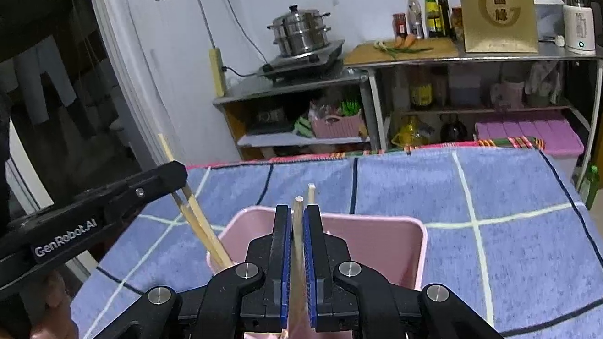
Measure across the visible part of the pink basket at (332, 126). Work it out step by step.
Real size ≈ 22.1 cm
Edges: (313, 132), (363, 122)
Apparent size = √((363 − 313)² + (132 − 122)²) = 51 px
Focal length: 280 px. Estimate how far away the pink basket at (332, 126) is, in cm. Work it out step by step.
Depth = focal length × real size ÷ apparent size = 280 × 22.1 ÷ 51 = 121.3 cm
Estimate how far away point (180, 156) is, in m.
1.190
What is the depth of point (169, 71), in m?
1.093
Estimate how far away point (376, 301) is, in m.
0.062
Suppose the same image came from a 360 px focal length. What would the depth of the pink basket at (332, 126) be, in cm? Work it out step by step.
Depth = focal length × real size ÷ apparent size = 360 × 22.1 ÷ 51 = 156.0 cm
